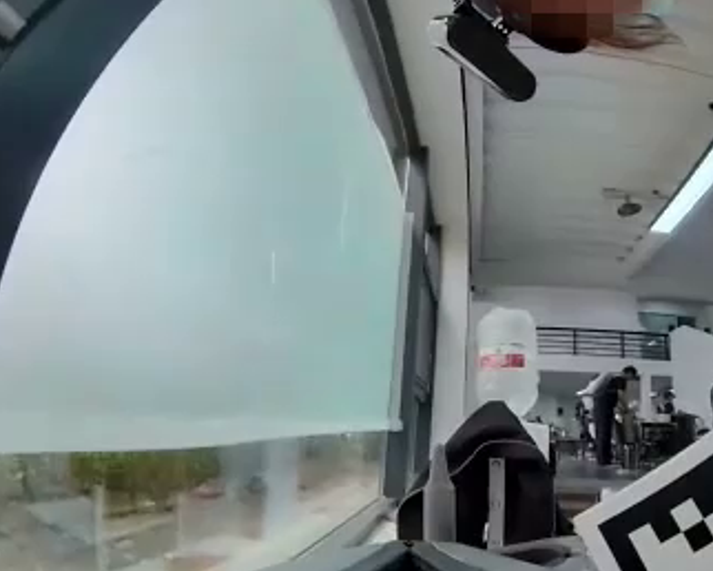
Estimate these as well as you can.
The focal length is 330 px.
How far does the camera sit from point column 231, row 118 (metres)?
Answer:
Point column 231, row 118 sits about 0.612 m away.
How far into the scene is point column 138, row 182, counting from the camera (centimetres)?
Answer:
Maybe 42.6 cm.
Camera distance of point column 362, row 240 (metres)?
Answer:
1.330 m from the camera.
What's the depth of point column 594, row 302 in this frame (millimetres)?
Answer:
About 4231 mm from the camera.
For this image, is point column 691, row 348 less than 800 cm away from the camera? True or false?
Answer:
true
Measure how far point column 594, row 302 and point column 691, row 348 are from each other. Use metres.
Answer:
About 1.674 m.
